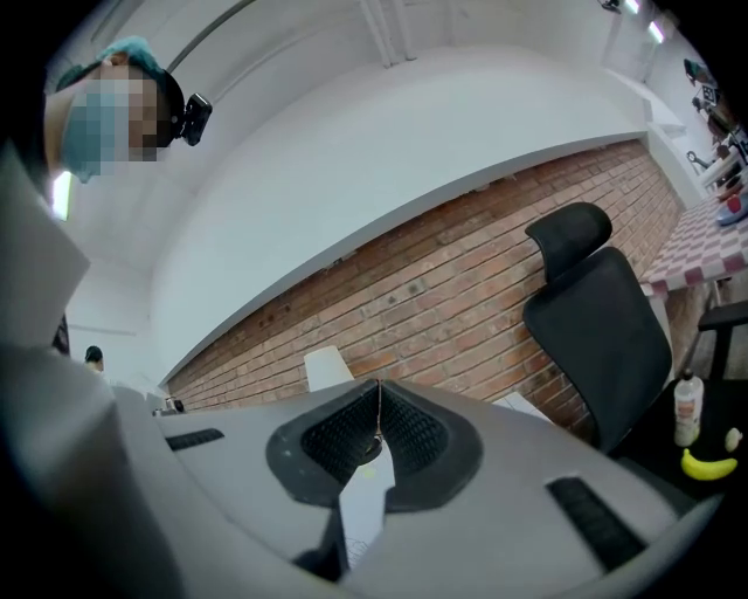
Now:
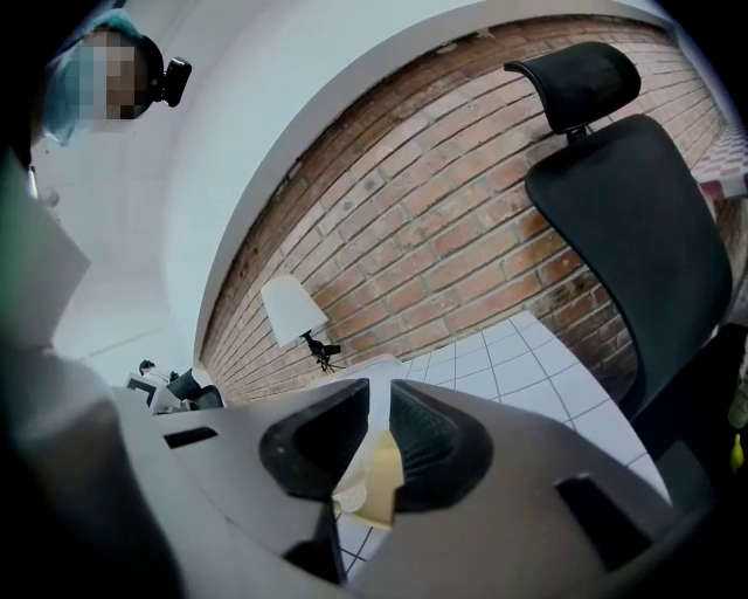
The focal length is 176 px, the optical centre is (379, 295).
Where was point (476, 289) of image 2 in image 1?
[481, 376]
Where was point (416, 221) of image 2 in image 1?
[444, 324]
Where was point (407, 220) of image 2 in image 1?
[438, 322]
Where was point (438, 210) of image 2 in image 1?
[461, 318]
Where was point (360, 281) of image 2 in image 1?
[393, 361]
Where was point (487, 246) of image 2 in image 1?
[491, 346]
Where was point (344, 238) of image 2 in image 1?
[384, 324]
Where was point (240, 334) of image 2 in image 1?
[237, 378]
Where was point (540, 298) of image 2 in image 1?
[525, 383]
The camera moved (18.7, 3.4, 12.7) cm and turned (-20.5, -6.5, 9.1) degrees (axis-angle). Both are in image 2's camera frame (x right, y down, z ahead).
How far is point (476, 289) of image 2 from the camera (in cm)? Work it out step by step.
In image 1: (481, 376)
Lens distortion: too large to triangulate
Estimated depth ≈ 38.2 cm
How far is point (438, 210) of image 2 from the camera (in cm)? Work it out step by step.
In image 1: (461, 318)
Lens distortion: too large to triangulate
Estimated depth ≈ 37.4 cm
